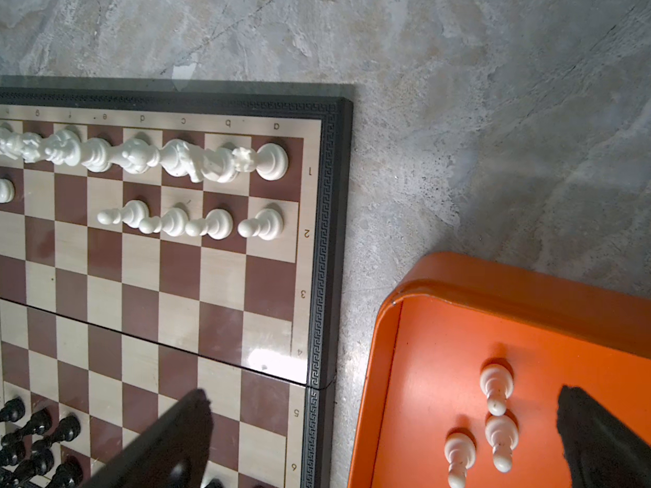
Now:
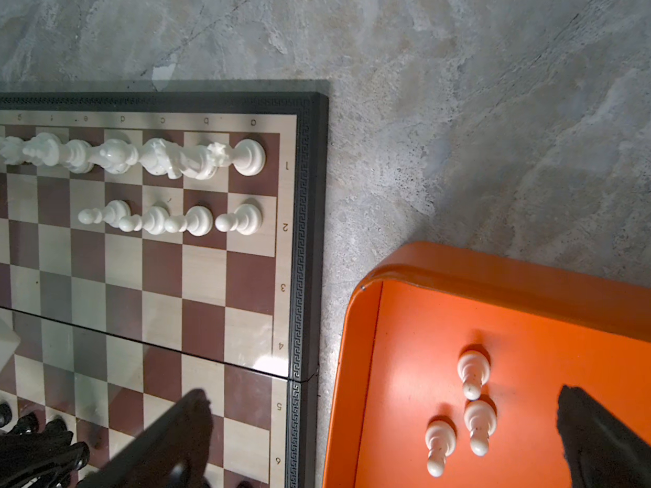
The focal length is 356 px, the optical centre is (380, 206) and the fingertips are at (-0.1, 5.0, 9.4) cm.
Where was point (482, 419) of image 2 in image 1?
[504, 433]
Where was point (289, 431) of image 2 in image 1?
[306, 437]
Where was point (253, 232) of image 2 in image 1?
[274, 238]
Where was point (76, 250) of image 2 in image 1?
[92, 248]
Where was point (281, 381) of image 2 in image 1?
[299, 387]
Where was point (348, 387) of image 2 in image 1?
[372, 398]
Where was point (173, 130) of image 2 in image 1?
[194, 131]
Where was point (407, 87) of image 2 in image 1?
[435, 95]
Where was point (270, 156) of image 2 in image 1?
[293, 161]
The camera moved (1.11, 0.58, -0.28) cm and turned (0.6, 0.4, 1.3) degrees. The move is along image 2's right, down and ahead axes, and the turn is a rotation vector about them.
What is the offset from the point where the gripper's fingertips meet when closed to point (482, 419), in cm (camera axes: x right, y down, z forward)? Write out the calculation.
Same point in image 1: (504, 433)
Lens distortion: small
With the camera's turn undone = (504, 433) rotated by (-0.6, -0.4, -1.3) degrees = (507, 435)
Disparity in x = 507 - 482 = 25 px
Pixels from centre = 507 - 380 = 127 px
Depth = (focal length * move right - pixels from centre * move ahead) / disparity = (356 * 1.11 - 127 * (-0.28)) / 25 = (395.16 - (-35.56)) / 25 = 430.72 / 25 = 17.2 cm
Right of the camera: about 4.9 cm
Down from the camera: about 9.6 cm
From the fingertips = (right, down, depth) - fingertips = (4.9, 9.6, 17.2) - (-0.1, 5.0, 9.4) = (5.0, 4.6, 7.8) cm
If I closed now, would that point be between the fingertips? no
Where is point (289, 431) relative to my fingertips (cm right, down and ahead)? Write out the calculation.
Same point in image 1: (306, 437)
Lens distortion: small
With the camera's turn undone = (306, 437) rotated by (-0.6, -0.4, -1.3) degrees = (308, 444)
Disparity in x = 308 - 289 = 19 px
Pixels from centre = 308 - 380 = -72 px
Depth = (focal length * move right - pixels from centre * move ahead) / disparity = (356 * 1.11 - (-72) * (-0.28)) / 19 = (395.16 - 20.16) / 19 = 375 / 19 = 19.7 cm
Right of the camera: about -5.1 cm
Down from the camera: about 11.7 cm
From the fingertips = (right, down, depth) - fingertips = (-5.1, 11.7, 19.7) - (-0.1, 5.0, 9.4) = (-5.0, 6.7, 10.3) cm
If I closed now, would that point be between the fingertips? no
